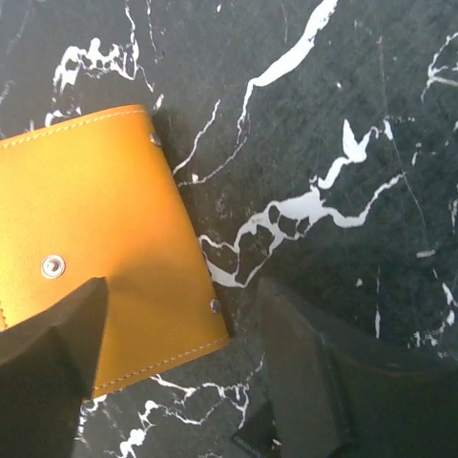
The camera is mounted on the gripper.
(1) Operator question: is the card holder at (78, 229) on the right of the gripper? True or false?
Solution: false
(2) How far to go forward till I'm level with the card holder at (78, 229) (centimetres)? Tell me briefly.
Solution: The axial distance from the jaws to the card holder at (78, 229) is 2.0 centimetres.
